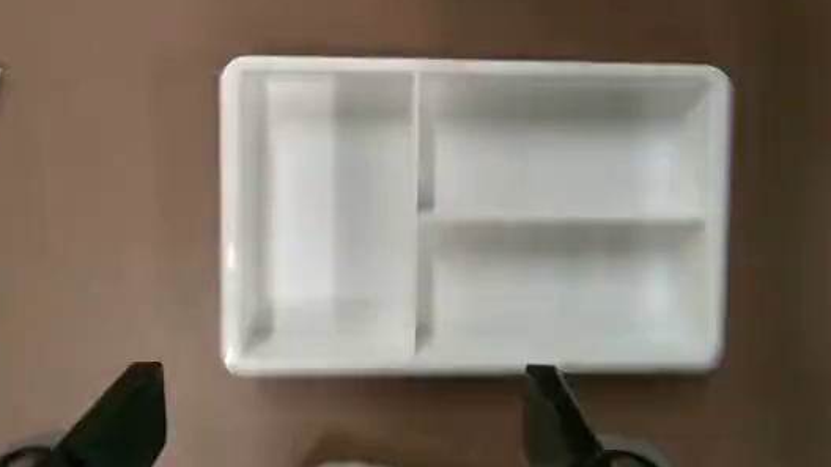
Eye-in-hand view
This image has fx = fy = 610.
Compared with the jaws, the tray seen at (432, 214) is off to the right.
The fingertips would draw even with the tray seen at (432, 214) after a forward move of 16 centimeters.
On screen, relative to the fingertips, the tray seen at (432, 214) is higher.
